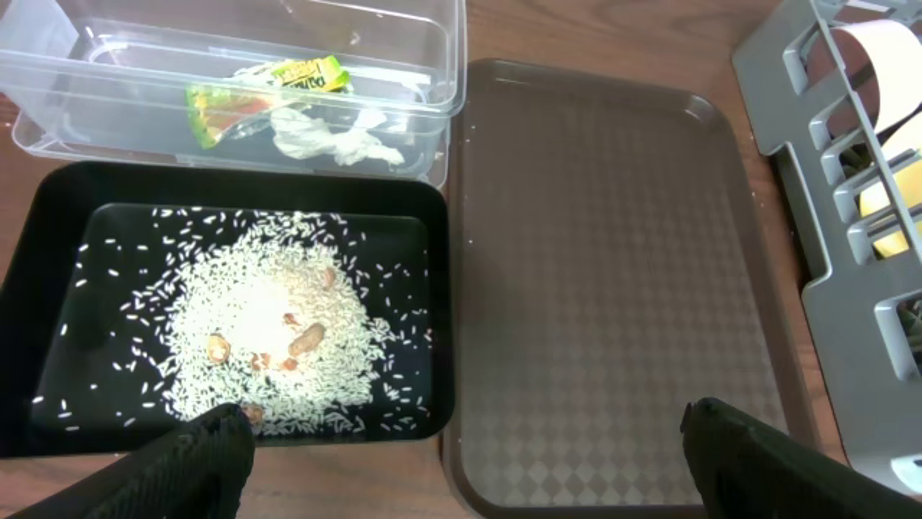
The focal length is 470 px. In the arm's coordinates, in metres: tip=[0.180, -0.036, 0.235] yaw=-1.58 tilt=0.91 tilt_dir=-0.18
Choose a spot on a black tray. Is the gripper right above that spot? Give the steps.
Black tray: at (94, 202)
Spot straight below the gripper: (384, 461)
Gap right in the image ≈ -0.223 m
Gap up in the image ≈ 0.170 m
Image right, in the arm's axes = (cos(yaw), sin(yaw)) = (cos(-1.58), sin(-1.58)) = (-0.009, -1.000)
Image up, in the arm's axes = (-sin(yaw), cos(yaw)) = (1.000, -0.009)
Move = gap right × image right + gap up × image up = -0.223 × (-0.009, -1.000) + 0.170 × (1.000, -0.009) = (0.172, 0.221) m
Goal = tip + move = (0.180, -0.036) + (0.172, 0.221) = (0.352, 0.185) m
Distance to move = √(0.172² + 0.221²) = 0.280 m
Lined up (within 0.02 m)? 0.280 ≥ 0.02, so no
